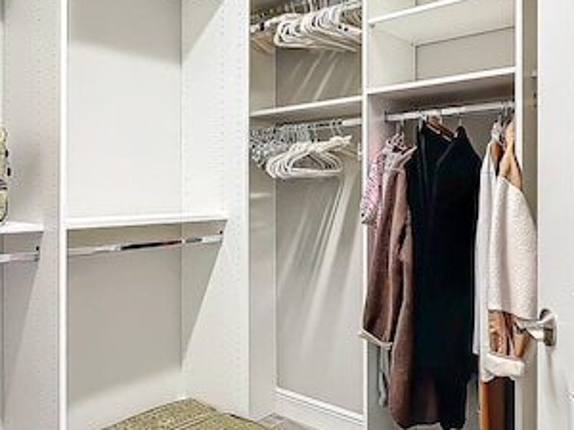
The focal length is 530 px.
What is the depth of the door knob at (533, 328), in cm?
105.6
